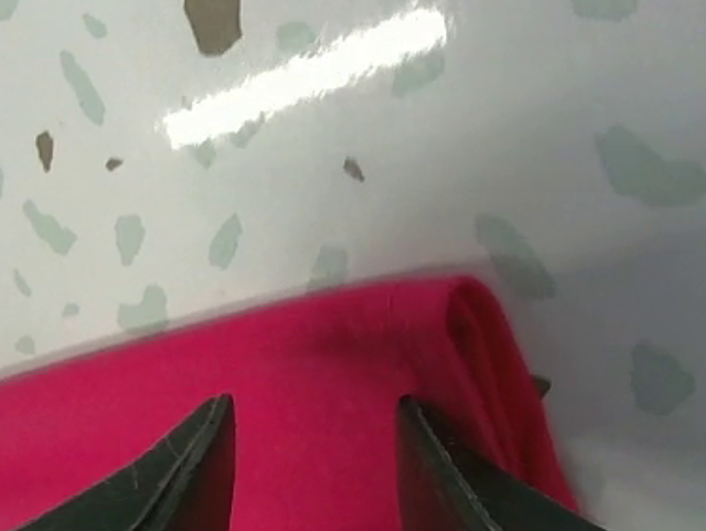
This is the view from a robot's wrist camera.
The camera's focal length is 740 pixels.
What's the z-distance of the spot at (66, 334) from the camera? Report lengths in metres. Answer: Roughly 0.210 metres from the viewpoint.
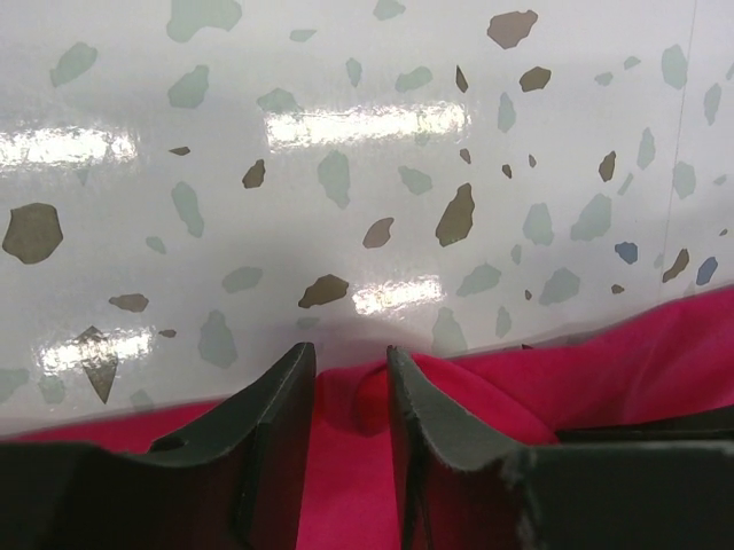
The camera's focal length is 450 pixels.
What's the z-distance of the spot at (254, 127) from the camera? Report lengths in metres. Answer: Roughly 0.142 metres from the viewpoint.
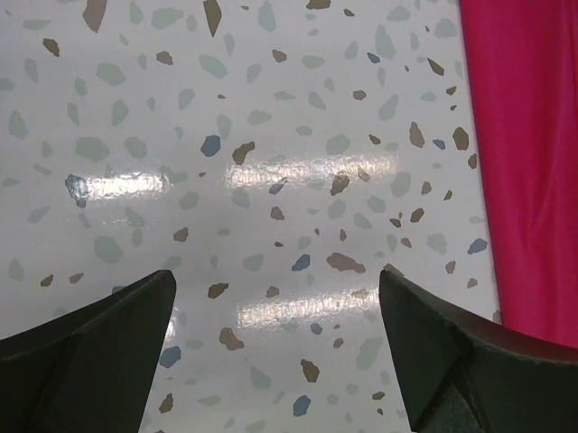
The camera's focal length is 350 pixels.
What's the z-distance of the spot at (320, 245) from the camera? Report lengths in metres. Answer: Roughly 0.257 metres from the viewpoint.
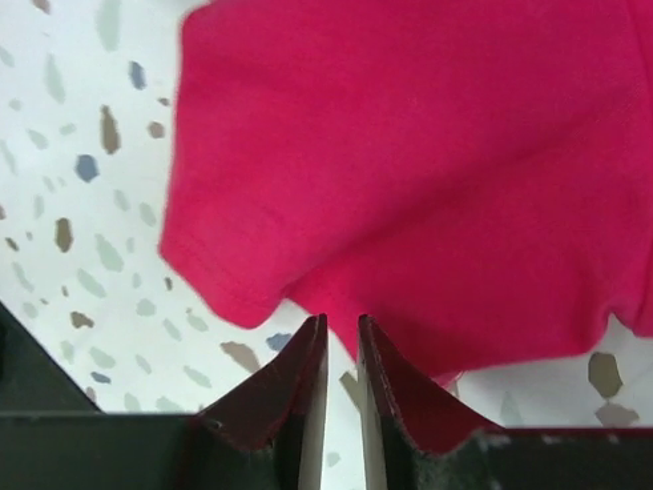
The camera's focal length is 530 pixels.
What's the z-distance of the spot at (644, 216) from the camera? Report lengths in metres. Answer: Roughly 0.111 metres from the viewpoint.
